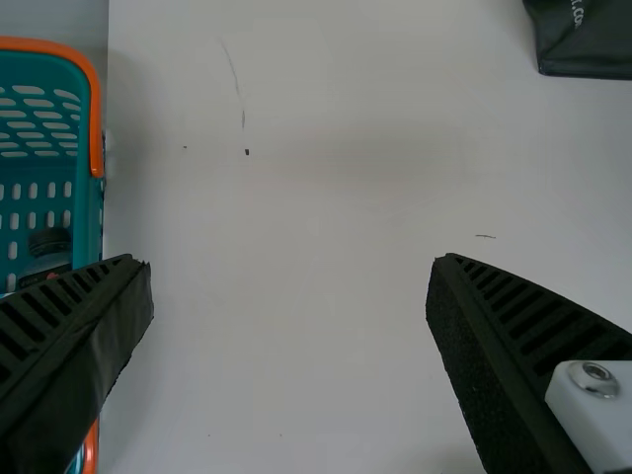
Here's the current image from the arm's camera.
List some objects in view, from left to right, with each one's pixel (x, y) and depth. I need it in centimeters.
1. black plastic object: [40, 242]; 40.4 cm
2. teal plastic basket: [46, 179]; 46.9 cm
3. black plastic object: [66, 340]; 7.8 cm
4. black plastic object: [501, 337]; 7.9 cm
5. black plastic object: [592, 39]; 43.0 cm

